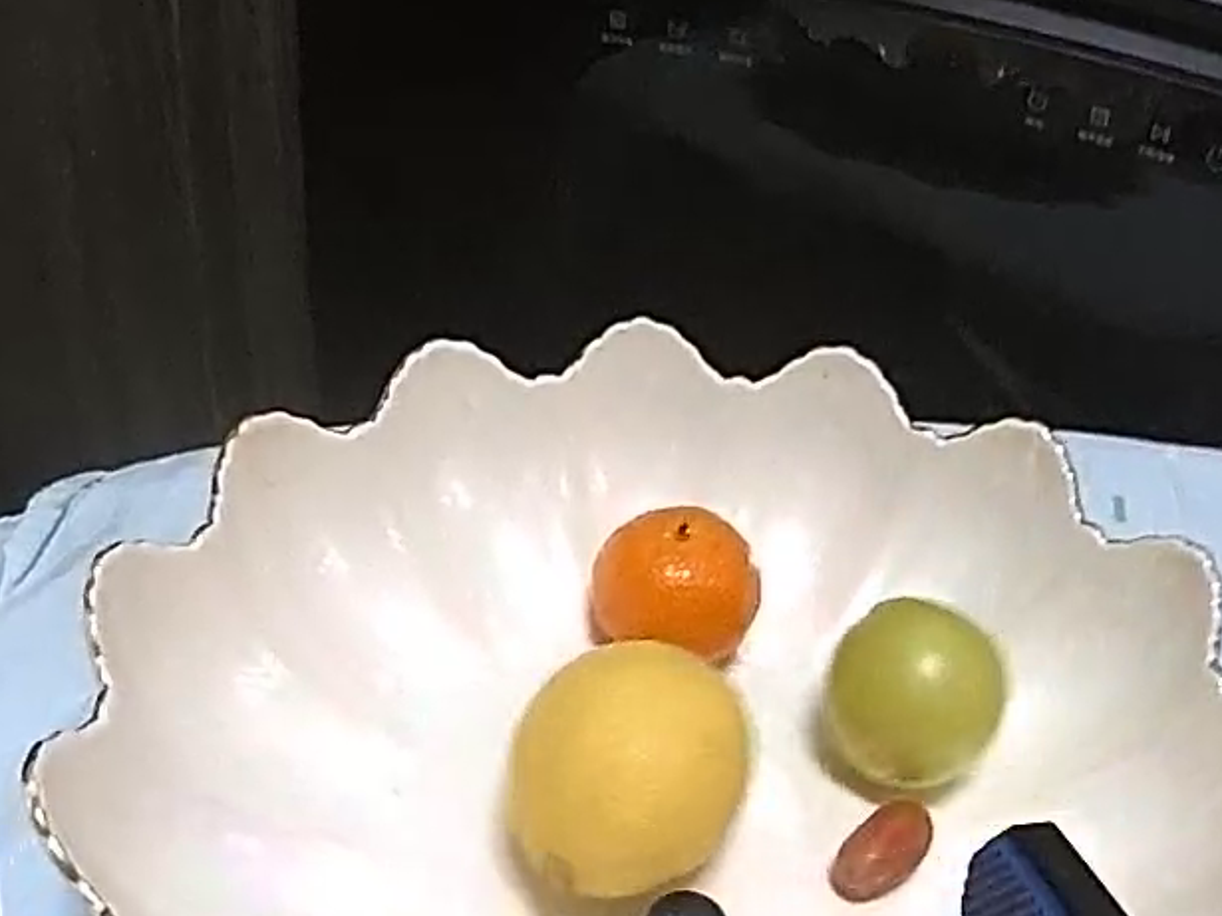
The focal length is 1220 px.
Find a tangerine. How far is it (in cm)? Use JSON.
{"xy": [674, 579], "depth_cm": 31.8}
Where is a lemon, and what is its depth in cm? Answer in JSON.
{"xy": [626, 769], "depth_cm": 24.7}
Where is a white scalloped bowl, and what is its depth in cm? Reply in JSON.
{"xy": [291, 531], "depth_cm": 31.2}
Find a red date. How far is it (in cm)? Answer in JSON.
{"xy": [885, 855], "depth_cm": 26.8}
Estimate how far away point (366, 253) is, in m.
0.648
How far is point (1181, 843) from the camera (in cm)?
24.8
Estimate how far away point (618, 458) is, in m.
0.356
